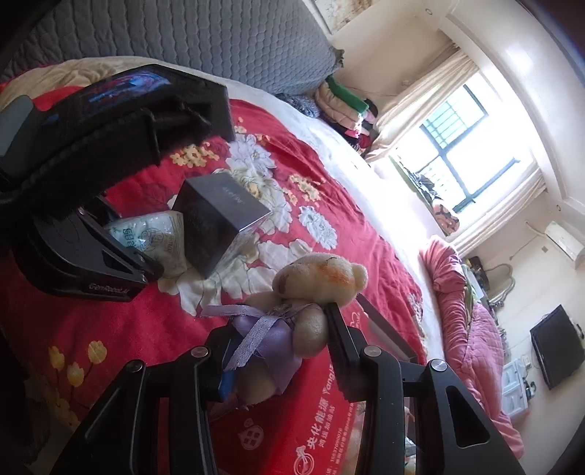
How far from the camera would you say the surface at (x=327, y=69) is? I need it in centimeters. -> Approx. 135.0 centimeters.
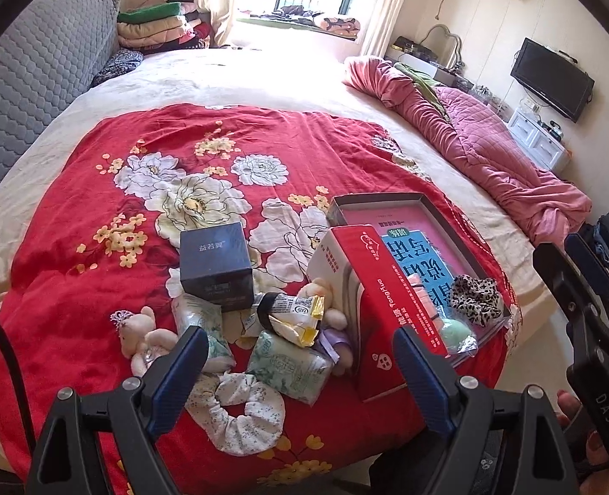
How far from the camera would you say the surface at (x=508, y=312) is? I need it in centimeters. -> Approx. 33.6 centimeters.
